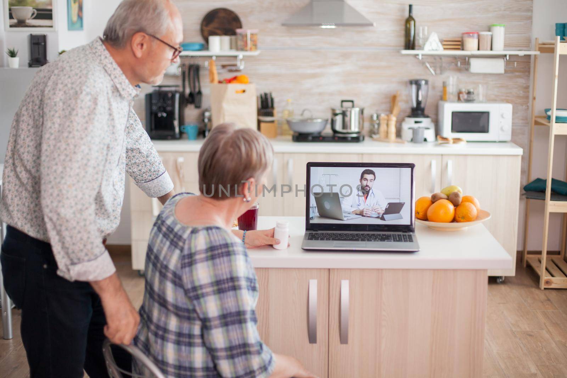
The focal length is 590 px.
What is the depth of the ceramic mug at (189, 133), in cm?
406.2
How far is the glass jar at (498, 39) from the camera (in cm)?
389.3
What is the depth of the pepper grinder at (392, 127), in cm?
396.1
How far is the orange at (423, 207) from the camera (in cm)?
216.8
